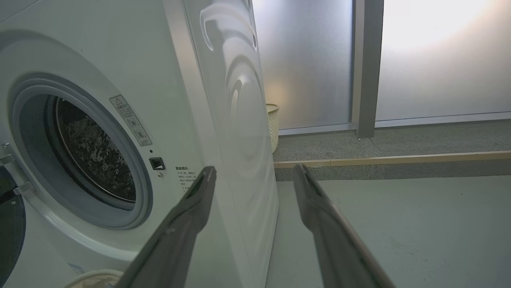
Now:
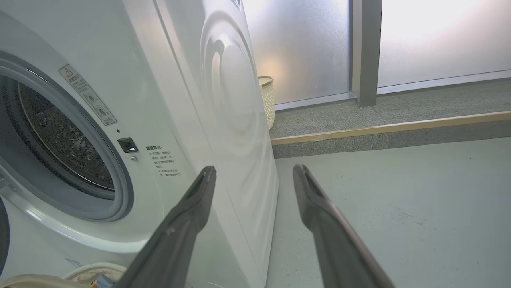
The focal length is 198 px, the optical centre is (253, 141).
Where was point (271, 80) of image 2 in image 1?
[277, 108]
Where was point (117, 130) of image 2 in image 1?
[150, 150]
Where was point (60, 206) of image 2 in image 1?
[78, 212]
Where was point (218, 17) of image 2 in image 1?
[239, 61]
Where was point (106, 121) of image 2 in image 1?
[142, 143]
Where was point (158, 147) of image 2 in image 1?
[185, 168]
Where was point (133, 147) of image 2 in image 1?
[161, 165]
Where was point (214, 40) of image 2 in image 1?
[235, 80]
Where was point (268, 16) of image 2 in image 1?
[277, 50]
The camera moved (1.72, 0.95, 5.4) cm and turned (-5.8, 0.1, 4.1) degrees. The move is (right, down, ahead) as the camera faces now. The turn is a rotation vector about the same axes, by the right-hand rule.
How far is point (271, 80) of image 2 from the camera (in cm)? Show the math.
Match in image 1: (277, 108)
Lens distortion: small
Without the rotation = (277, 108) rotated by (5.8, -0.1, -4.1) degrees = (274, 85)
Disparity in y = 85 - 80 = 5 px, too small to triangulate
Estimated depth: about 90.7 cm
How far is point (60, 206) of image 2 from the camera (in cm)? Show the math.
Match in image 1: (78, 212)
Lens distortion: too large to triangulate
Estimated depth: about 40.9 cm
